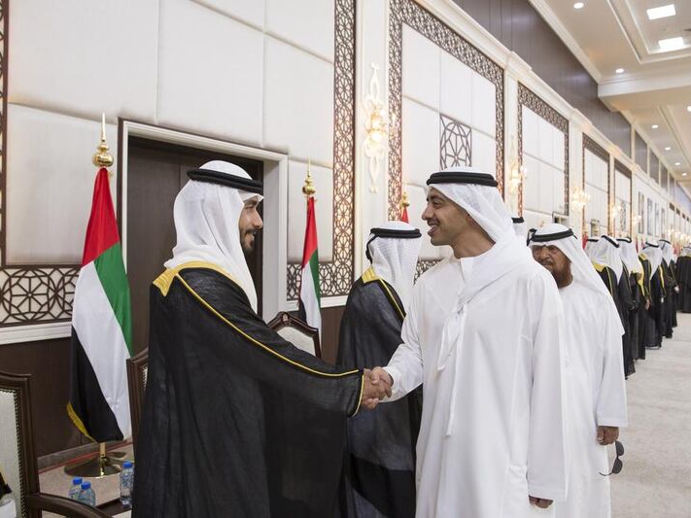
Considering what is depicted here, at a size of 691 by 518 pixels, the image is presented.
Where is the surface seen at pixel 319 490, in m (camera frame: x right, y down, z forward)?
(-0.08, 0.71, 1.73)

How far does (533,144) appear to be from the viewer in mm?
8806

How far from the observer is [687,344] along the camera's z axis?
8.83 m

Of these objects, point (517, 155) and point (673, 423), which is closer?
point (673, 423)

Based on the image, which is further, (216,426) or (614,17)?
(614,17)

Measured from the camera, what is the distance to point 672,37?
10.5m

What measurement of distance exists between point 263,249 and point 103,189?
153 centimetres

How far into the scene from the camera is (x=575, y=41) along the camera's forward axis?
34.3 ft

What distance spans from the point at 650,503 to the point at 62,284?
133 inches

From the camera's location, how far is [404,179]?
554 centimetres

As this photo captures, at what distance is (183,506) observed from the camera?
1607 mm

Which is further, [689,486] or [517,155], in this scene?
[517,155]

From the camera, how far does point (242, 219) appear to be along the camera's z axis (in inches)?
76.7

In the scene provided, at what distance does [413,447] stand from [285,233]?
2.20m

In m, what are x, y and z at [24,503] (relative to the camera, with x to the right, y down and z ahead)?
(-0.99, 0.75, 1.74)

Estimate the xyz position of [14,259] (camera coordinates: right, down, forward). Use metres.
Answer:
(-1.58, 0.00, 2.70)

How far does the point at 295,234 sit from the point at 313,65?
136cm

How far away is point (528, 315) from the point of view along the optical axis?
163 centimetres

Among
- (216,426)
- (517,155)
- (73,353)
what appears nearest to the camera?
(216,426)

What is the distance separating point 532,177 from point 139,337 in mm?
7015

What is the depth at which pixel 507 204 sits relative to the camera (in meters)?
7.72

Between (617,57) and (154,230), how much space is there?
10918 millimetres

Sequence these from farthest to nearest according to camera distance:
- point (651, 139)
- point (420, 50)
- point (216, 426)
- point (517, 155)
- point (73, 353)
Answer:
1. point (651, 139)
2. point (517, 155)
3. point (420, 50)
4. point (73, 353)
5. point (216, 426)
